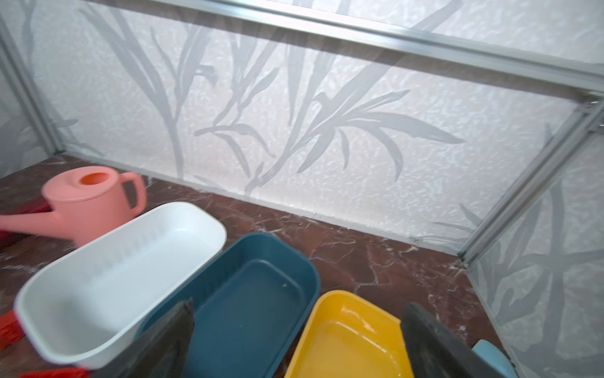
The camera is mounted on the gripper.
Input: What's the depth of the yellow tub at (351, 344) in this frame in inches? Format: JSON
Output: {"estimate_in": 13.1}
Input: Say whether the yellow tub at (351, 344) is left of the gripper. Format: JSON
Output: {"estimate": false}
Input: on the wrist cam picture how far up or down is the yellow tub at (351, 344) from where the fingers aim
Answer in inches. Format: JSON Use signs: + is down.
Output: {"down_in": 10.4}
